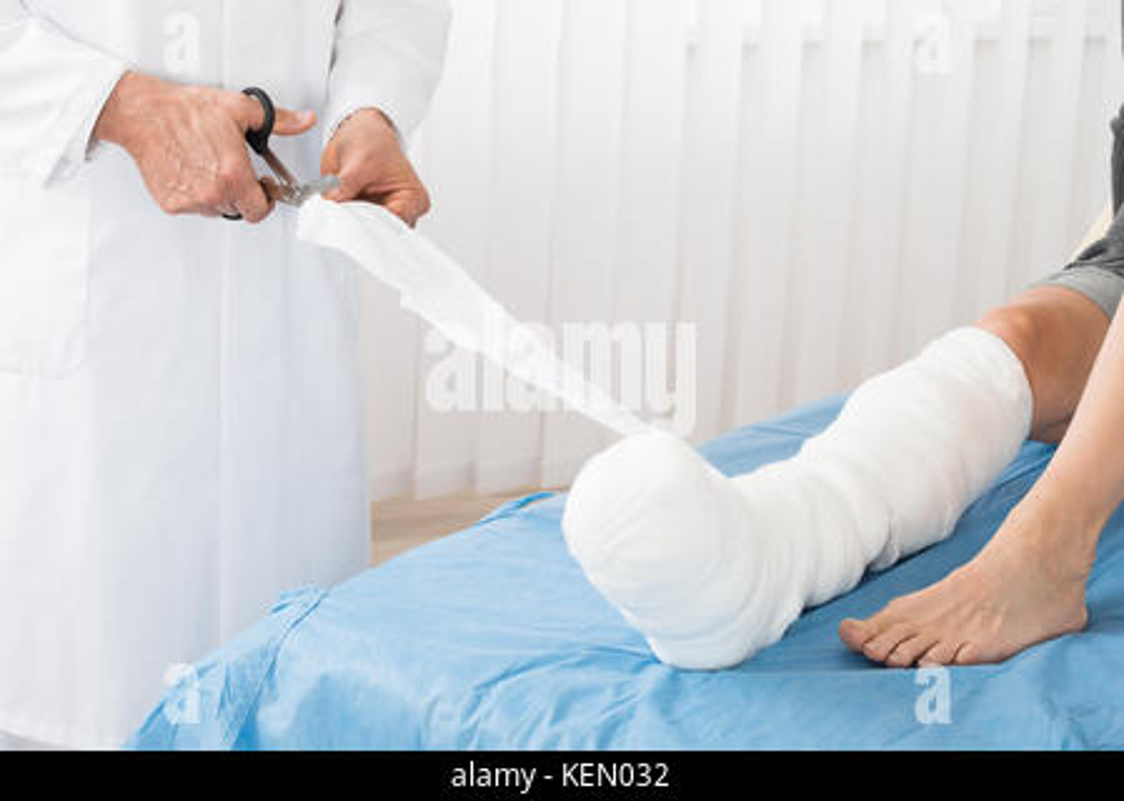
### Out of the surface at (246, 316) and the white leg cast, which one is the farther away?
The surface at (246, 316)

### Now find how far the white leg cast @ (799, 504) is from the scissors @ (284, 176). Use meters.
0.61 meters

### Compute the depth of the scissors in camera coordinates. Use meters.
2.05 meters

